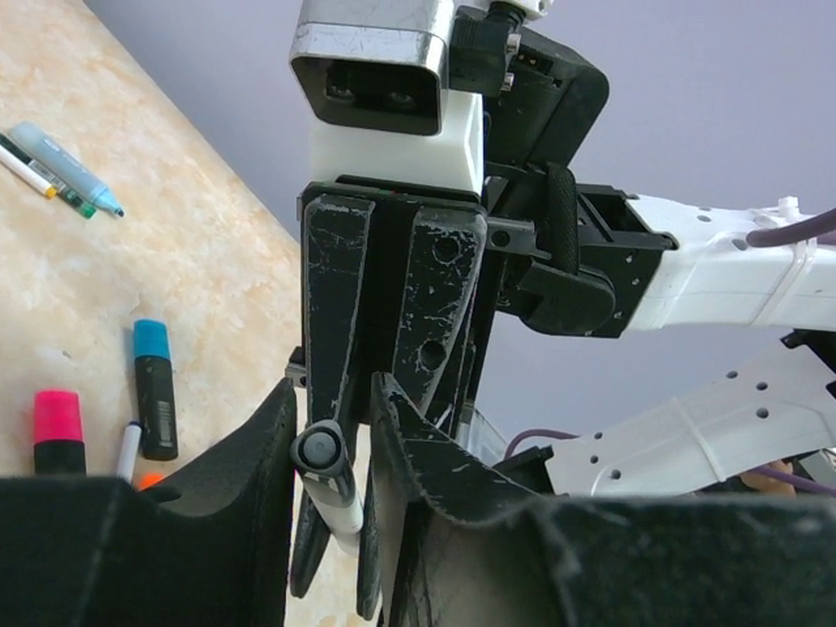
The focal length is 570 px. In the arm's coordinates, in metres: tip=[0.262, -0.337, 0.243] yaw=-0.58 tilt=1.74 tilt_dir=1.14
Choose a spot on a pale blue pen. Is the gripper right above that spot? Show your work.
Pale blue pen: at (37, 144)
Spot straight below the gripper: below the image
Error right in the image: about -0.140 m
Error up in the image: about 0.330 m
Image right, in the arm's axes = (cos(yaw), sin(yaw)) = (cos(-0.58), sin(-0.58)) = (0.836, -0.548)
Image up, in the arm's axes = (-sin(yaw), cos(yaw)) = (0.548, 0.836)
Move = error right * image right + error up * image up = -0.140 * (0.836, -0.548) + 0.330 * (0.548, 0.836) = (0.064, 0.353) m
New position = tip + move = (0.262, -0.337) + (0.064, 0.353) = (0.326, 0.016) m
Length of the move = sqrt(0.064^2 + 0.353^2) = 0.359 m
Lined up (within 0.02 m)? 0.359 >= 0.02, so no
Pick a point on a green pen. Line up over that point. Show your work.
Green pen: at (68, 195)
Spot straight below the gripper: below the image
Error right in the image: about -0.099 m
Error up in the image: about 0.307 m
Image right, in the arm's axes = (cos(yaw), sin(yaw)) = (cos(-0.58), sin(-0.58)) = (0.836, -0.548)
Image up, in the arm's axes = (-sin(yaw), cos(yaw)) = (0.548, 0.836)
Move = error right * image right + error up * image up = -0.099 * (0.836, -0.548) + 0.307 * (0.548, 0.836) = (0.085, 0.311) m
New position = tip + move = (0.262, -0.337) + (0.085, 0.311) = (0.347, -0.026) m
Length of the move = sqrt(0.085^2 + 0.311^2) = 0.322 m
Already lined up (within 0.02 m)? 0.322 >= 0.02, so no
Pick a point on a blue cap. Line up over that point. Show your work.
Blue cap: at (149, 333)
Spot straight below the gripper: below the image
Error right in the image: about 0.003 m
Error up in the image: about 0.213 m
Image right, in the arm's axes = (cos(yaw), sin(yaw)) = (cos(-0.58), sin(-0.58)) = (0.836, -0.548)
Image up, in the arm's axes = (-sin(yaw), cos(yaw)) = (0.548, 0.836)
Move = error right * image right + error up * image up = 0.003 * (0.836, -0.548) + 0.213 * (0.548, 0.836) = (0.119, 0.176) m
New position = tip + move = (0.262, -0.337) + (0.119, 0.176) = (0.381, -0.161) m
Length of the move = sqrt(0.119^2 + 0.176^2) = 0.212 m
Already lined up (within 0.02 m)? 0.212 >= 0.02, so no
